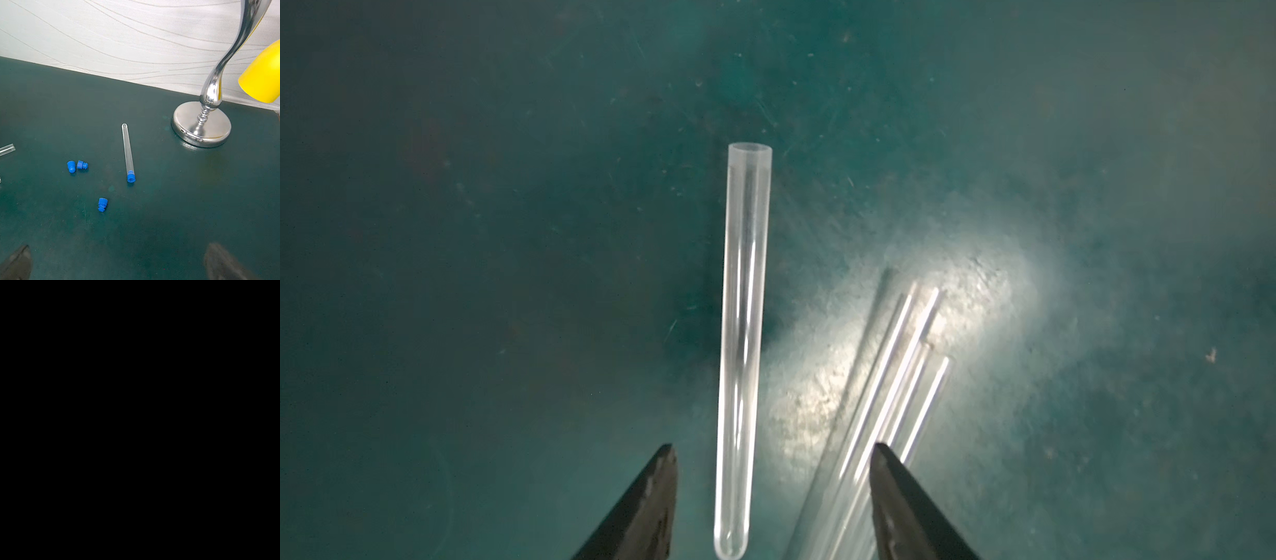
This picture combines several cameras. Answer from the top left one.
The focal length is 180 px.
What left-right shift would put the TCP in line with the blue stopper near (130, 176)?
[a] 2.4 centimetres to the left
[b] 2.4 centimetres to the right
b

How far forward until the jaws are level with the blue stopper near (130, 176)?
[a] 38.7 centimetres
[b] 24.4 centimetres
b

